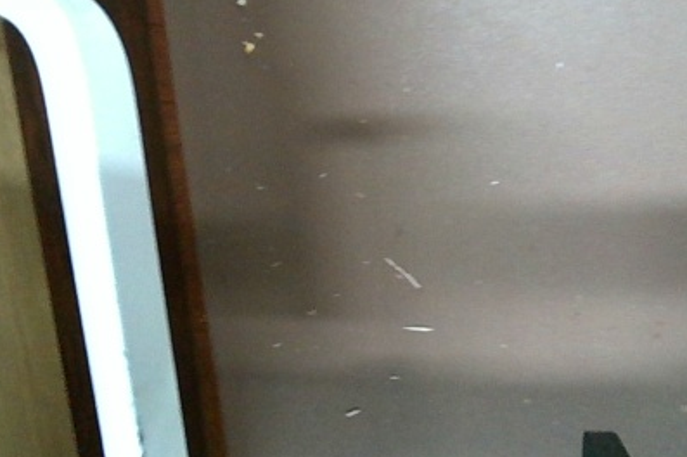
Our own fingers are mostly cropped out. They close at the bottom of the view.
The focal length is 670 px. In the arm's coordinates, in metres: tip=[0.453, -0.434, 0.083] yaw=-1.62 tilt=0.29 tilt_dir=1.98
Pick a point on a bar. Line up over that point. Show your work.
Bar: at (97, 260)
Where the gripper would land: (469, 310)
Offset right in the picture ~ -0.034 m
Offset up in the picture ~ 0.062 m
Picture right, in the arm's axes = (cos(yaw), sin(yaw)) = (cos(-1.62), sin(-1.62)) = (-0.049, -0.999)
Picture up, in the arm's axes = (-sin(yaw), cos(yaw)) = (0.999, -0.049)
Move = offset right * picture right + offset up * picture up = -0.034 * (-0.049, -0.999) + 0.062 * (0.999, -0.049) = (0.064, 0.031) m
Goal = tip + move = (0.453, -0.434) + (0.064, 0.031) = (0.517, -0.403) m
Distance to move = sqrt(0.064**2 + 0.031**2) = 0.071 m
Lined up before the move (within 0.02 m)? 0.071 >= 0.02, so no
